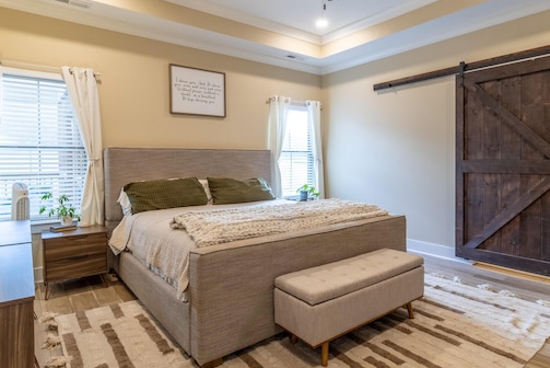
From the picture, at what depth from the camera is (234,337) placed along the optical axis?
2.09 m

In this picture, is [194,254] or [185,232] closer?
[194,254]

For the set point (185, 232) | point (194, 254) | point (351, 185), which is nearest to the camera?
point (194, 254)

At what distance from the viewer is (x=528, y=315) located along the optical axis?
267 centimetres

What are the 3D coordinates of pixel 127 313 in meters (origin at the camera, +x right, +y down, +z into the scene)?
(-1.21, 1.07, 2.81)

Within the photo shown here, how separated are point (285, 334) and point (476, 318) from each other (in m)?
1.52

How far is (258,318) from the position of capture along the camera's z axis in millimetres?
2190

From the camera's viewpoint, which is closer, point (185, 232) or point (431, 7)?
point (185, 232)

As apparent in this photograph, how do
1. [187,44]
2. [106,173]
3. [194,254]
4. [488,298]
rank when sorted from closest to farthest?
[194,254], [488,298], [106,173], [187,44]

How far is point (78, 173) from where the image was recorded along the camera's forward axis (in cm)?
379

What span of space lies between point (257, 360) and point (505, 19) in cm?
420

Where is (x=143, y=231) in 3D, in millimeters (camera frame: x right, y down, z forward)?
(-1113, 407, 2920)

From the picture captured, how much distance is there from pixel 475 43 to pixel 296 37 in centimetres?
227

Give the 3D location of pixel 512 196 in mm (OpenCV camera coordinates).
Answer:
(2581, 139, 3684)

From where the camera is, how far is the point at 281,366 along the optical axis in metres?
2.06

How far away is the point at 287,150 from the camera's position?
18.1ft

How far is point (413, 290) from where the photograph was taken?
2.58 meters

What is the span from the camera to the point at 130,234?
324 centimetres

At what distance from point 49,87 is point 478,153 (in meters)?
4.73

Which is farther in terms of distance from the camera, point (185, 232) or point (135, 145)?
point (135, 145)

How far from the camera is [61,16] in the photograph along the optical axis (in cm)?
360

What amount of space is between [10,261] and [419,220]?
4.35m

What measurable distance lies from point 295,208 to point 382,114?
8.59ft
